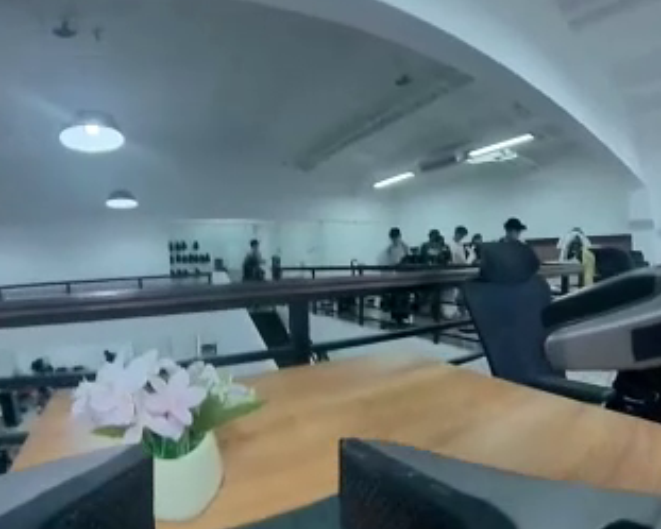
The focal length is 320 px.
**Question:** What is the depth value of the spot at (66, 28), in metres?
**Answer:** 1.62 m

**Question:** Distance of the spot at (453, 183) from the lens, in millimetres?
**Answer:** 6341 mm

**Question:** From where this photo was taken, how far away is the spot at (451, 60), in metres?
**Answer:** 1.73 m

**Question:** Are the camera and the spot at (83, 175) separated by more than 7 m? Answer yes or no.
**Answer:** no

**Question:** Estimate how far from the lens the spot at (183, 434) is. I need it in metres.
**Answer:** 0.30 m

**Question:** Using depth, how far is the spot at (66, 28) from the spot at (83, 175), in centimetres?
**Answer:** 326 cm

